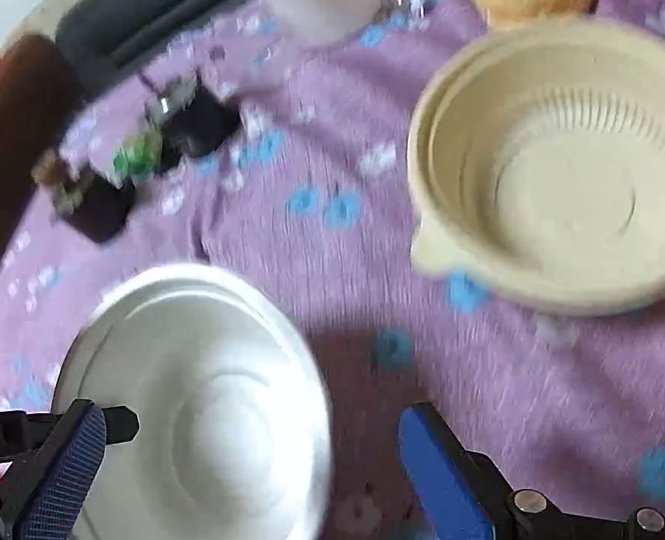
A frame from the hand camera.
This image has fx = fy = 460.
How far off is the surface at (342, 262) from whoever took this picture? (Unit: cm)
25.1
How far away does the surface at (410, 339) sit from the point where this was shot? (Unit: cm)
21.0
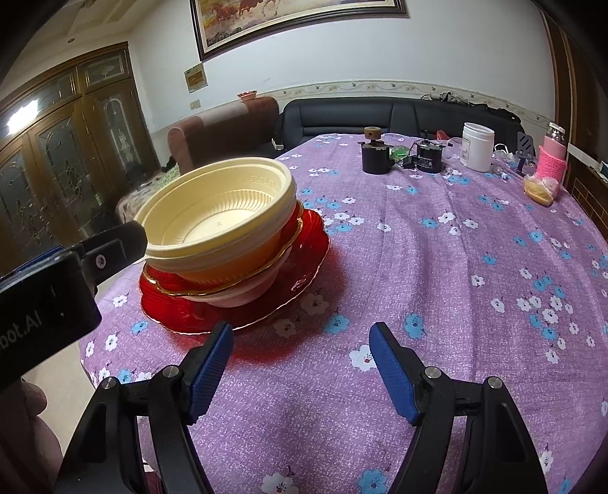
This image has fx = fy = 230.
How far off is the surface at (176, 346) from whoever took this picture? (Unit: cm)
18.9
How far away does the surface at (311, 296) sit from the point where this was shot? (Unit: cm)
22.3
